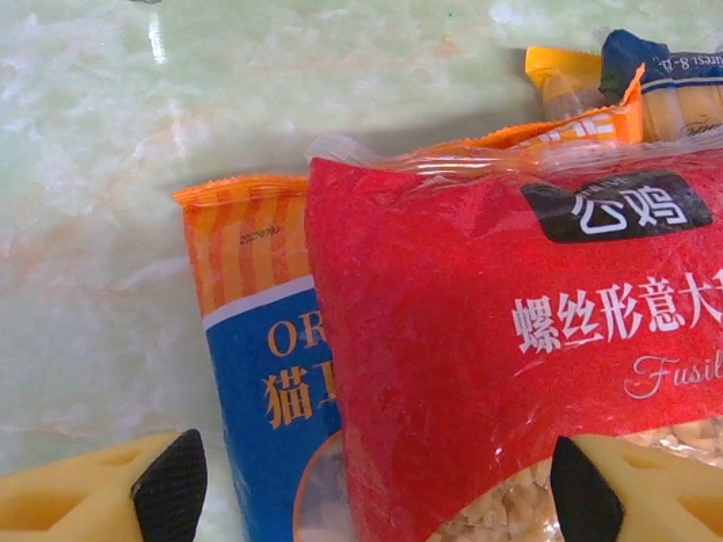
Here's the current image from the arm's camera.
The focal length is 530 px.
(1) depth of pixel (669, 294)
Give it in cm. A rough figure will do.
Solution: 13 centimetres.
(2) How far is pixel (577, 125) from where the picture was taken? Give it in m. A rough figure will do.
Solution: 0.18 metres.
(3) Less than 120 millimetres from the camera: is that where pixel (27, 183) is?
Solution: No.
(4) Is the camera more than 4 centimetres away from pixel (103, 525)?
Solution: Yes.
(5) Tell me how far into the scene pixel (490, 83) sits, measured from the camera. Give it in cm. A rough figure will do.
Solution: 26 centimetres.
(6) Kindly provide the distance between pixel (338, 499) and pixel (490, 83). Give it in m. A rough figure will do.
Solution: 0.21 metres.
